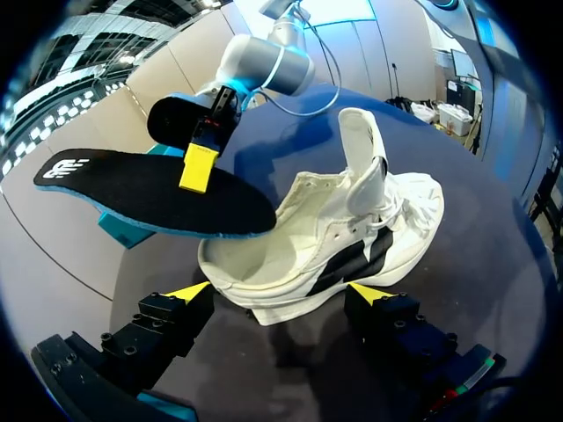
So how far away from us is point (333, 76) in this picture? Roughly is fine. I'd say 1.62 m.
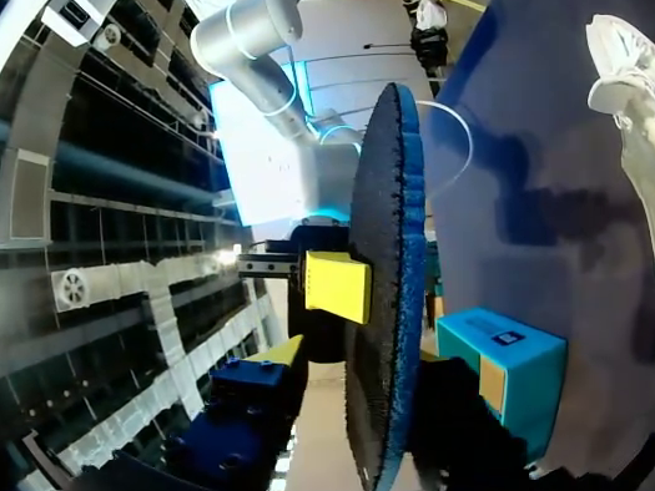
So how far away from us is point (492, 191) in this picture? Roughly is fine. I'd say 0.51 m.
